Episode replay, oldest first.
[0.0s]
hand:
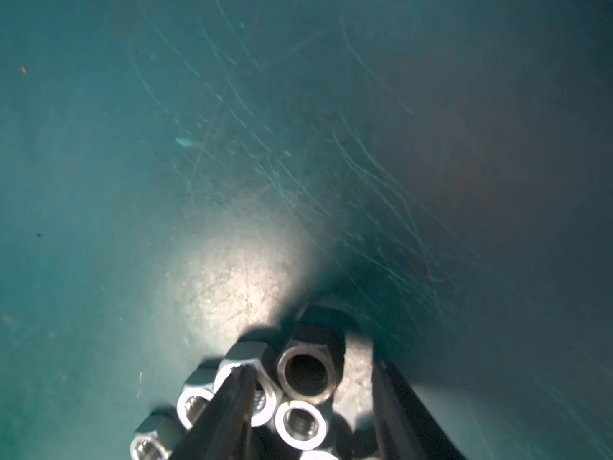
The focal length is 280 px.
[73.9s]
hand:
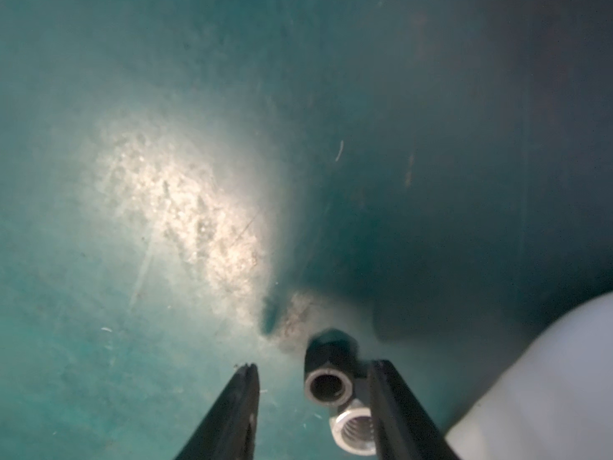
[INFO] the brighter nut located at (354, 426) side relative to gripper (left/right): Right.
